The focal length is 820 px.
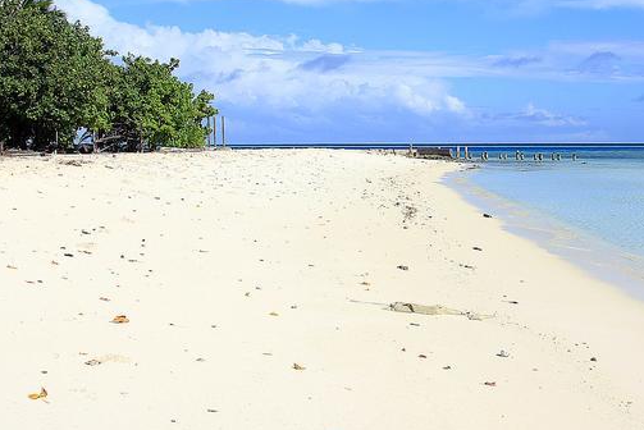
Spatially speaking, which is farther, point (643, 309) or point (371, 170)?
point (371, 170)

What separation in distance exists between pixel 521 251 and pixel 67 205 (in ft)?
27.2

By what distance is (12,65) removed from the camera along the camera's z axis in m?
37.1

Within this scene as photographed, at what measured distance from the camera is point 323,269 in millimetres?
10993

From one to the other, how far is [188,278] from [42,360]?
354 cm

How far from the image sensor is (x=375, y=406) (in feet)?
18.3

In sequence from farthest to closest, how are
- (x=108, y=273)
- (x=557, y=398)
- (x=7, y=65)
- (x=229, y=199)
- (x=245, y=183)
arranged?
1. (x=7, y=65)
2. (x=245, y=183)
3. (x=229, y=199)
4. (x=108, y=273)
5. (x=557, y=398)

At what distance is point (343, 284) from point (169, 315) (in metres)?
2.90

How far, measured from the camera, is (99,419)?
16.3ft

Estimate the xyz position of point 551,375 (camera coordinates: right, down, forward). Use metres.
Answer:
(1.90, 1.33, 6.69)

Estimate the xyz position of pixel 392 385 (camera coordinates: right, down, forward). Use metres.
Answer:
(0.52, 1.23, 6.03)

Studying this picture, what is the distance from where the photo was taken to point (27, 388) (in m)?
5.34

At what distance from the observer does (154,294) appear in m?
8.36

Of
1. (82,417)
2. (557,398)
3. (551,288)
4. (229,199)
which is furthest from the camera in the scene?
(229,199)

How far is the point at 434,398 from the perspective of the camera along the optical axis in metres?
5.81

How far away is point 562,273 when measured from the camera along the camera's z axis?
13.0 metres

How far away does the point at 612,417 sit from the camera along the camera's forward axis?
576 cm

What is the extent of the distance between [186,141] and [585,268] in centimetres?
5512

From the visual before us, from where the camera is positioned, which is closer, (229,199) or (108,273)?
(108,273)

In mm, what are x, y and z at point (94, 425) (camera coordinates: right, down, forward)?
(-1241, 1157, 4865)

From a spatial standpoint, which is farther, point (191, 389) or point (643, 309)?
point (643, 309)

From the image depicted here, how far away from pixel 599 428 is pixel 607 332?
351 centimetres

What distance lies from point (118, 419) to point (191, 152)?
52481 mm
